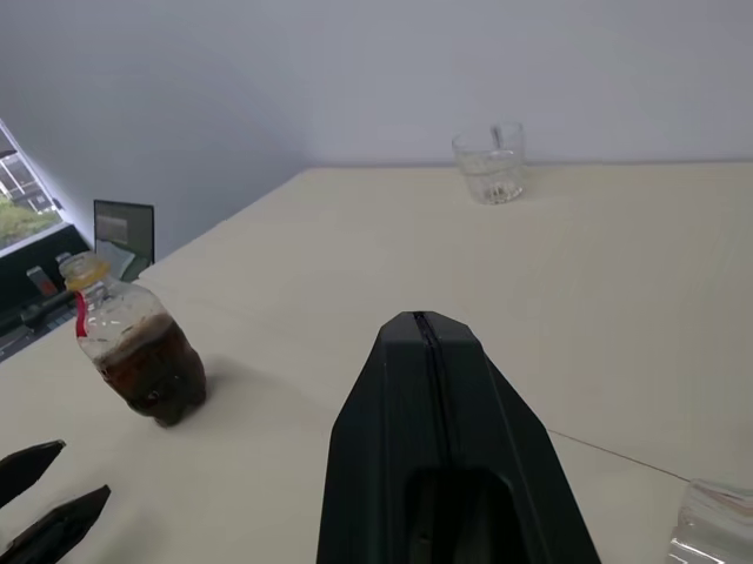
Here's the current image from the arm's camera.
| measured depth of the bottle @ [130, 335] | 35.2 centimetres. |
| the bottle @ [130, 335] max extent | 15.0 centimetres. |
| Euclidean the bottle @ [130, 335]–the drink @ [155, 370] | 3.6 centimetres. |
